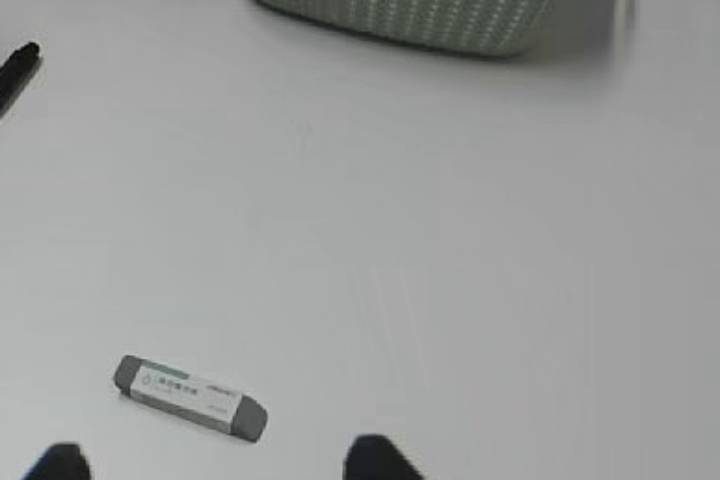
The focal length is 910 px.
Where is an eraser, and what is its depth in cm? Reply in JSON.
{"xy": [192, 395], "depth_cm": 35.8}
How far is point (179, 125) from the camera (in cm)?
45.1
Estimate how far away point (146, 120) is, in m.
0.453
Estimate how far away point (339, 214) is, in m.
0.423
